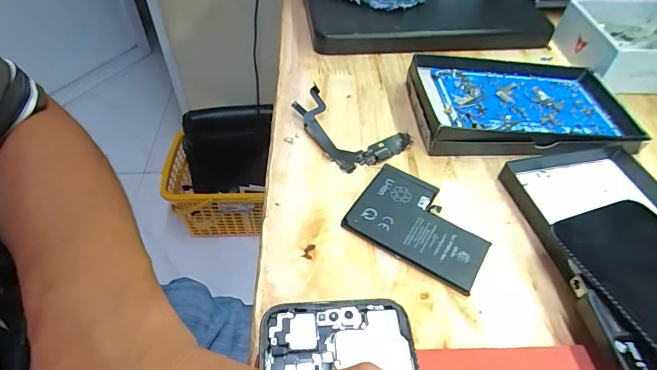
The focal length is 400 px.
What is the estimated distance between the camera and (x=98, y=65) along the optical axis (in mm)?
1385

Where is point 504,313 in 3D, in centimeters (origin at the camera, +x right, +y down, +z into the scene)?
(10.2, 7.4, 22.9)

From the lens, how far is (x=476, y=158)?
0.31 meters

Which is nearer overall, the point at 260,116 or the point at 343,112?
the point at 343,112

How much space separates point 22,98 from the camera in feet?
0.85

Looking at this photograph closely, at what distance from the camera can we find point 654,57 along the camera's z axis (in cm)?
32.5

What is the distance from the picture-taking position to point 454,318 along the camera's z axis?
0.749 ft

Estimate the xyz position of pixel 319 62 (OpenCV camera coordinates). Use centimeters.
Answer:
(-0.9, -12.0, 38.9)

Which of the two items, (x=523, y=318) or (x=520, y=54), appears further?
(x=520, y=54)

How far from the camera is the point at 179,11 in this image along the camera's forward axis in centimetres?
89.3

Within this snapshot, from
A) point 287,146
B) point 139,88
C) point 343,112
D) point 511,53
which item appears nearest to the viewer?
point 287,146

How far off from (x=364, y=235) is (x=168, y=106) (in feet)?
4.26

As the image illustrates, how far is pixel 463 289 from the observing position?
9.30 inches

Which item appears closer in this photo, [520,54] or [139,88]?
[520,54]

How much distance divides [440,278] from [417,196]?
0.06 metres

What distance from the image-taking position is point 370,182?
11.26 inches

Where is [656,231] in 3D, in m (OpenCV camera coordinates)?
(0.188, 0.027, 0.228)

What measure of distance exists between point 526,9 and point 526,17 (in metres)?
0.02

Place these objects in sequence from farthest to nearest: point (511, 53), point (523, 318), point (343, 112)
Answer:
point (511, 53), point (343, 112), point (523, 318)

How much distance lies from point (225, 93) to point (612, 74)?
2.668 feet

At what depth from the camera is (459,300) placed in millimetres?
235

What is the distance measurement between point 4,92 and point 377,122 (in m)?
0.26

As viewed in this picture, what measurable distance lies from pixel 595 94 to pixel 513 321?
0.24m
